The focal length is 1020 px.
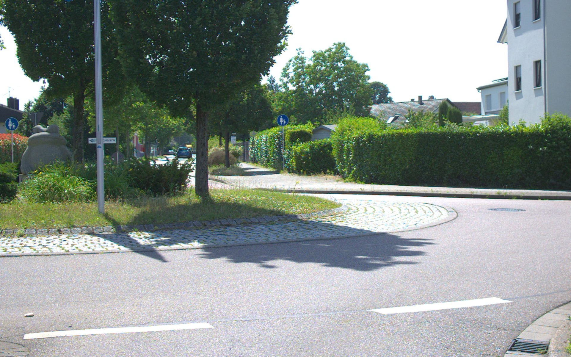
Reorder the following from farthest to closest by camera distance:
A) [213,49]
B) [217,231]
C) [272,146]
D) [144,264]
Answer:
[272,146] > [213,49] > [217,231] > [144,264]

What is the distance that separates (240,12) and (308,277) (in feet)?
24.9

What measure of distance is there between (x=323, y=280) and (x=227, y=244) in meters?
3.42

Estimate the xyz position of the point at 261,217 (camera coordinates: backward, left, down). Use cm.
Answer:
(-1756, 38, 73)

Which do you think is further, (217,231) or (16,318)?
(217,231)

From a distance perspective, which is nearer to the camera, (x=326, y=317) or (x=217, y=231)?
(x=326, y=317)

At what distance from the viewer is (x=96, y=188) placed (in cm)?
1937

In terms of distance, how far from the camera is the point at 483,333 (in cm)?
855

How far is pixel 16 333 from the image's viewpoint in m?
8.48

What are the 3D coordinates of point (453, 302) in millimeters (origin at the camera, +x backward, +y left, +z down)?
(-10087, -1676, 1253)

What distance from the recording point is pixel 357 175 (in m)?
42.8

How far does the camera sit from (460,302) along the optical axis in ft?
33.0

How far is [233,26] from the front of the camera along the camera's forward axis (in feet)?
58.8

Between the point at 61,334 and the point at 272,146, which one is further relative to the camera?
the point at 272,146

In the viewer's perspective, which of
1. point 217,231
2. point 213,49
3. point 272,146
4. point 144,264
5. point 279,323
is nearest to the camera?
point 279,323

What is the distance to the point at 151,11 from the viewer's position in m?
18.0

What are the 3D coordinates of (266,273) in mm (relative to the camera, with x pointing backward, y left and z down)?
(-11829, 199, 1137)

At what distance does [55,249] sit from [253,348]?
22.2 ft

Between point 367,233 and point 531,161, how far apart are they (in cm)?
1937

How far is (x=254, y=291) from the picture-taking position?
10538 mm

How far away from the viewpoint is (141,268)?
40.0 feet

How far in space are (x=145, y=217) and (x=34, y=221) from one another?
5.91 ft

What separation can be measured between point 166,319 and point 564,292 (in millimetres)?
4303
